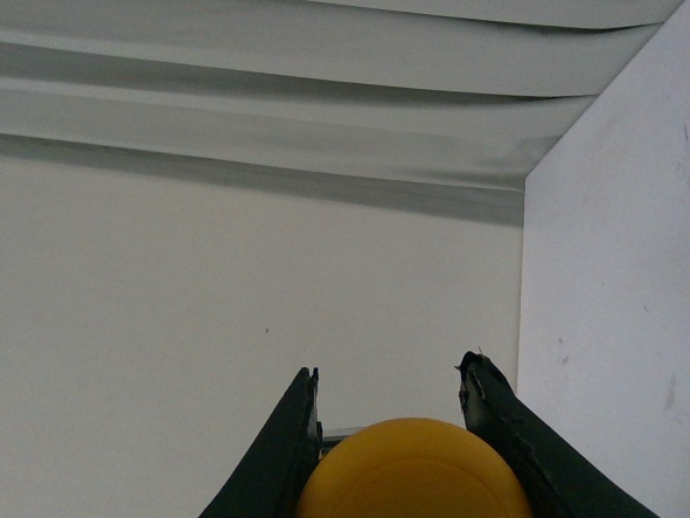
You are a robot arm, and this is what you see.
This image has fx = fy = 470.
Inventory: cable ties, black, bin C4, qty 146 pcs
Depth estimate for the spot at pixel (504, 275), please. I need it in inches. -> 31.4
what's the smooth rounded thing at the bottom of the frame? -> It's an orange-yellow dome-shaped object, but I can't tell exactly what it is.
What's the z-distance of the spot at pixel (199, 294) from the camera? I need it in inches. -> 30.7
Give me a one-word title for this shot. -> Corner
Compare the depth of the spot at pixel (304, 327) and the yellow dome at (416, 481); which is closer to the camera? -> yellow dome at (416, 481)
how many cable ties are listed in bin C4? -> The entry lists 146 pcs of cable ties.
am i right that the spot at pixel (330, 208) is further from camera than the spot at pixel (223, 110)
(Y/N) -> Y
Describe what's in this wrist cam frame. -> The view is mostly plain pale surfaces meeting at a corner, with grey folded or ridged material along the top. At the bottom, a rounded orange-yellow object sits between two dark gripper fingers. The surface on the right has a few faint marks on it.
